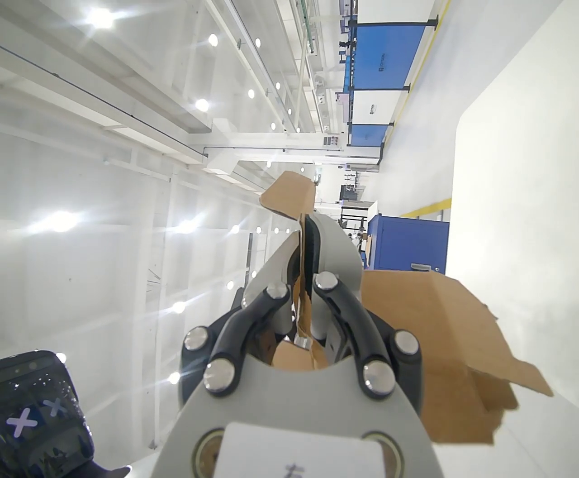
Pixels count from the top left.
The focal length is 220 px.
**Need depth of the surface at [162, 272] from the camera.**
3.86 m

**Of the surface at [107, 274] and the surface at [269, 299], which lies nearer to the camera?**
The surface at [269, 299]

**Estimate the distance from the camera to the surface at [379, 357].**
0.06 m

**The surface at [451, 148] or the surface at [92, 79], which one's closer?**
The surface at [451, 148]

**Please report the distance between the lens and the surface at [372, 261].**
1.36 m

